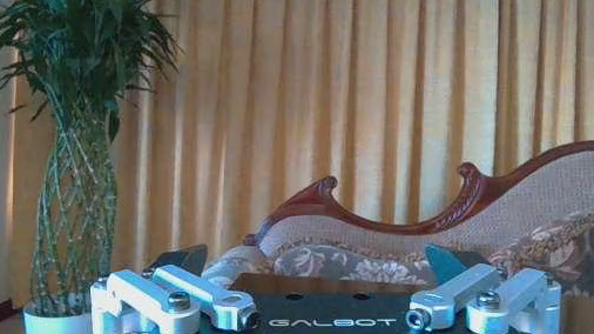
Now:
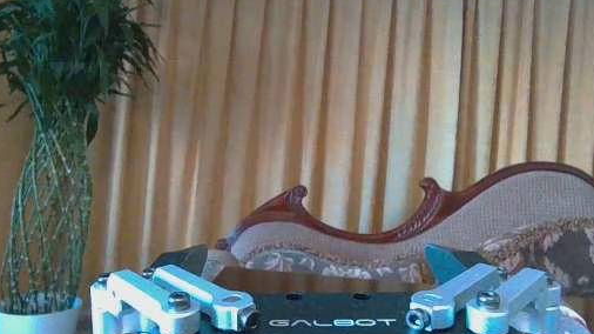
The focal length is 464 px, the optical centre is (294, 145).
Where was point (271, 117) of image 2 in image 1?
[297, 105]
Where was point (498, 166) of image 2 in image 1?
[543, 147]
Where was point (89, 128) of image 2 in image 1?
[111, 125]
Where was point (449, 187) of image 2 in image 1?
[490, 172]
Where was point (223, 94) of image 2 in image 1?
[247, 84]
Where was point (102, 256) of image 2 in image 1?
[132, 257]
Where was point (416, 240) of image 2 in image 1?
[456, 230]
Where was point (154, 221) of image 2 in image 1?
[182, 218]
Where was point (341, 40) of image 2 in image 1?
[367, 21]
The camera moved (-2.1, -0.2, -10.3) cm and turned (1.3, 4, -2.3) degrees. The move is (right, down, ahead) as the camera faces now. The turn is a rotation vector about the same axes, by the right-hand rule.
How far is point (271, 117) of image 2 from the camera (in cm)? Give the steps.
In image 1: (297, 105)
Lens distortion: small
With the camera's turn undone = (297, 105) rotated by (-1.3, -4, 2.3) degrees = (266, 115)
Disparity in x = 266 - 271 = -5 px, too small to triangulate
Depth ≈ 256.8 cm
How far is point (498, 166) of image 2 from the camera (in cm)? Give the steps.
In image 1: (543, 147)
Lens distortion: small
With the camera's turn undone = (543, 147) rotated by (-1.3, -4, 2.3) degrees = (502, 166)
Disparity in x = 502 - 498 = 4 px, too small to triangulate
Depth ≈ 254.6 cm
